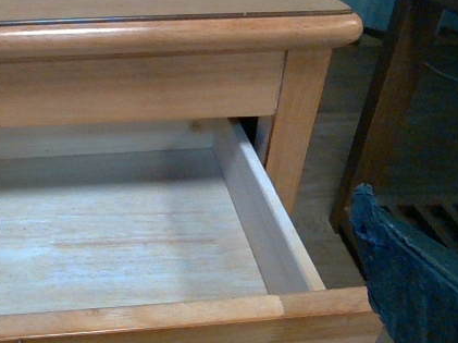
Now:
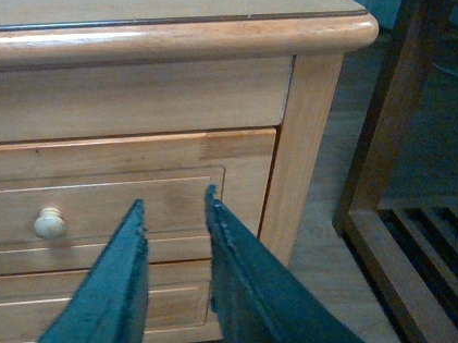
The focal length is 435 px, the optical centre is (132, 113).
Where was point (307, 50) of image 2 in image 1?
[298, 46]
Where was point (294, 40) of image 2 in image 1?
[285, 36]
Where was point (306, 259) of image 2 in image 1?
hidden
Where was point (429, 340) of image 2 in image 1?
hidden
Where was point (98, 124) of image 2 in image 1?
[107, 112]
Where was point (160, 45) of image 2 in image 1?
[164, 39]
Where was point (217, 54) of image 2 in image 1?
[215, 49]
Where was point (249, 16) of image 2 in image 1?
[245, 14]
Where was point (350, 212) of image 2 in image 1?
[346, 209]
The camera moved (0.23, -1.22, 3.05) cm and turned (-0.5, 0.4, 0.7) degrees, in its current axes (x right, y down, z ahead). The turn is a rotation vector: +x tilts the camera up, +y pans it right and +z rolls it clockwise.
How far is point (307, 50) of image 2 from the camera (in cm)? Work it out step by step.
Match in image 1: (298, 46)
Lens distortion: small
With the camera's turn undone = (298, 46) rotated by (0.5, -0.4, -0.7) degrees = (294, 40)
Shift in x = 294 - 307 = -13 px
Pixels from centre = 294 - 132 = 162 px
Depth = (focal length × move right - pixels from centre × move ahead) / shift = (435 × 0.23 - 162 × 3.05) / (-13) = (100.05 - 494.1) / (-13) = -394.05 / (-13) = 30.3 cm
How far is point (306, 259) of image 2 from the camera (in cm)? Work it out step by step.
Match in image 1: hidden, so can't triangulate
Estimated depth ≈ 72.1 cm
